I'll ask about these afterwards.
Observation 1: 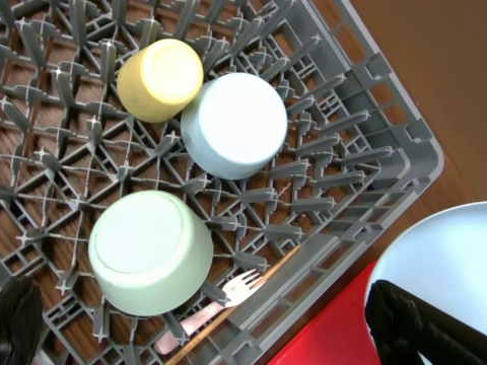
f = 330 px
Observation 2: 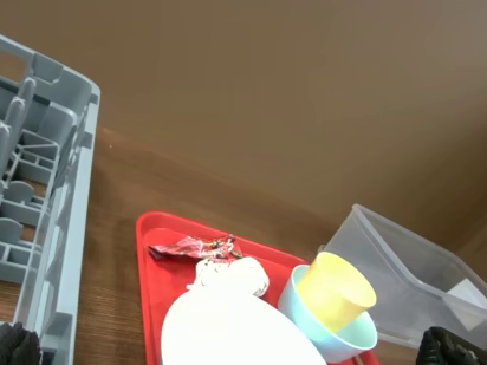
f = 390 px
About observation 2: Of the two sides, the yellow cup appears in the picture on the right.
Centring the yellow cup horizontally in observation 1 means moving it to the right.
